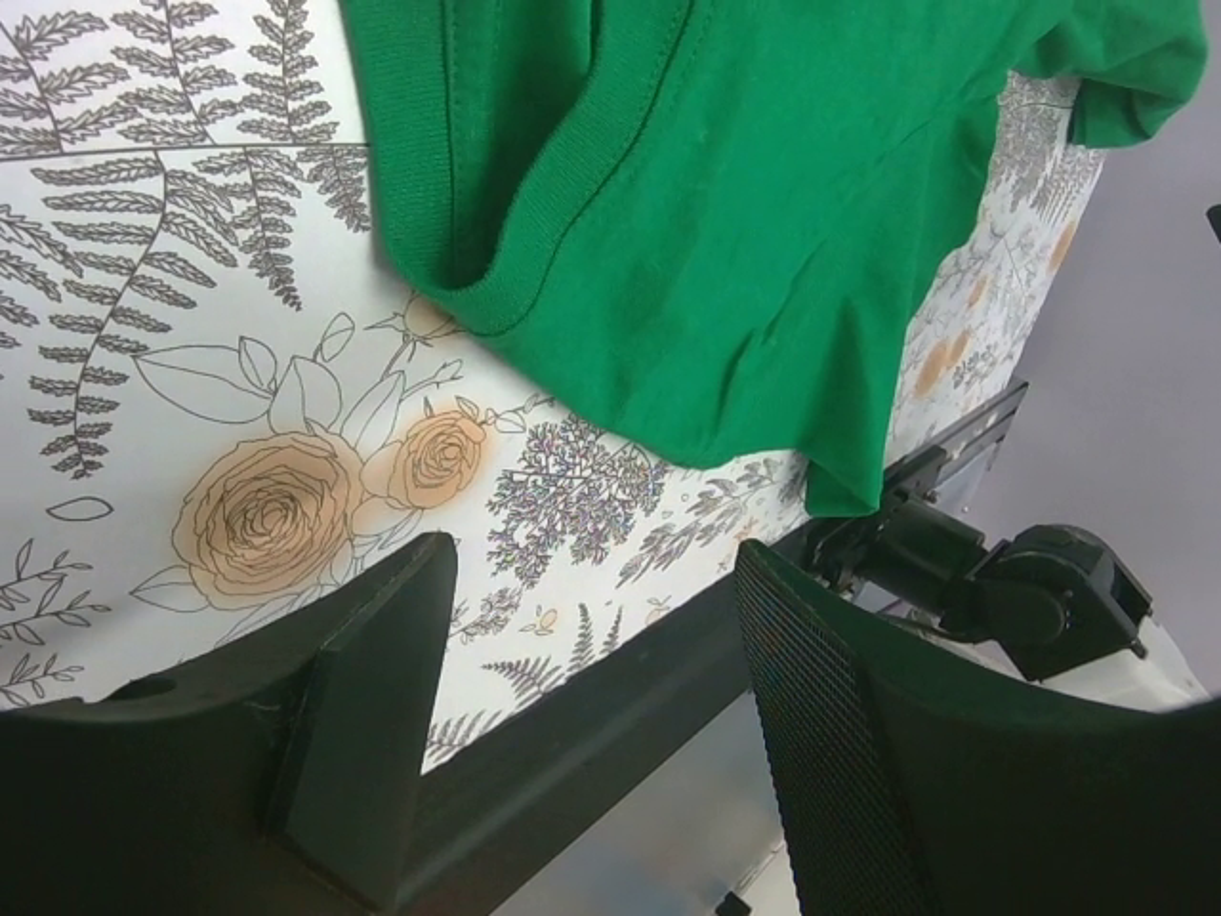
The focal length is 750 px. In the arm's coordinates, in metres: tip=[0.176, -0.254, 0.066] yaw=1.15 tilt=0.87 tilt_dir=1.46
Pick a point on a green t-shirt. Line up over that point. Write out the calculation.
Green t-shirt: at (693, 208)
Going straight down, the gripper lands at: (427, 453)
Error right in the image ~ 0.068 m
Error up in the image ~ 0.047 m
Image right, in the arm's axes = (cos(yaw), sin(yaw)) = (cos(1.15), sin(1.15)) = (0.408, 0.913)
Image up, in the arm's axes = (-sin(yaw), cos(yaw)) = (-0.913, 0.408)
Move = error right * image right + error up * image up = 0.068 * (0.408, 0.913) + 0.047 * (-0.913, 0.408) = (-0.015, 0.081) m
Target = tip + move = (0.176, -0.254) + (-0.015, 0.081) = (0.161, -0.173) m
Length of the move = sqrt((-0.015)**2 + 0.081**2) = 0.082 m
Lined up already (within 0.02 m)? 0.082 >= 0.02, so no
